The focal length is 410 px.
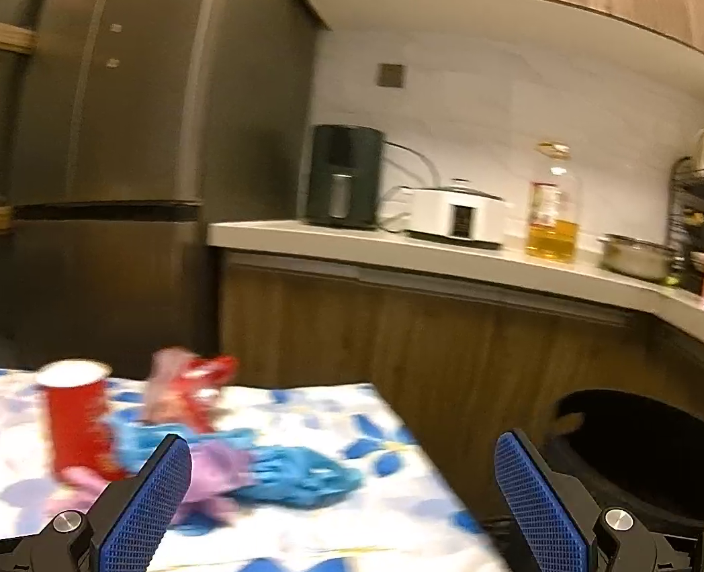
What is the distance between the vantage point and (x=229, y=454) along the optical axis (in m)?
0.232

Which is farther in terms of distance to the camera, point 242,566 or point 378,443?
point 378,443

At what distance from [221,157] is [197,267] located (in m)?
0.257

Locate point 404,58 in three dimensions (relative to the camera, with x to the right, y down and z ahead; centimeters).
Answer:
(18.1, -78.7, 124.8)

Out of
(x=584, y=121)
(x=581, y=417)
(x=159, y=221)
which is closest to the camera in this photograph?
(x=581, y=417)

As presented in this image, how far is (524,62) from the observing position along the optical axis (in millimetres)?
1156

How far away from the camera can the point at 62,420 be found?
0.210 meters

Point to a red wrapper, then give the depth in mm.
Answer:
(195, 390), 330 mm

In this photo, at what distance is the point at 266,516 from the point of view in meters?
0.243

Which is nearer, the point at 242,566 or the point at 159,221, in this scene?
the point at 242,566

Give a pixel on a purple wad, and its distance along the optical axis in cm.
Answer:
[215,479], 22.3 cm

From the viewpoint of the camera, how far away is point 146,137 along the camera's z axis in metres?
0.742

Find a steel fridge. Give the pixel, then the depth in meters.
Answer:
[107, 168], 0.774 meters

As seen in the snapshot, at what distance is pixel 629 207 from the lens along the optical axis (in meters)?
1.149

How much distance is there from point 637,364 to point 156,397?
0.884 metres

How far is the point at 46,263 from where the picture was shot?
2.854 feet

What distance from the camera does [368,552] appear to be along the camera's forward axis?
22.4 centimetres

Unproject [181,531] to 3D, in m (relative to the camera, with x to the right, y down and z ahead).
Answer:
(-0.108, 0.152, 0.207)

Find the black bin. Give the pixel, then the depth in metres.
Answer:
(678,458), 0.293 metres

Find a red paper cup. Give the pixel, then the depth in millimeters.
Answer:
[77,425], 215 millimeters

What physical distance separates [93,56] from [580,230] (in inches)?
59.25

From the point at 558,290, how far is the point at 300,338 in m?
0.547
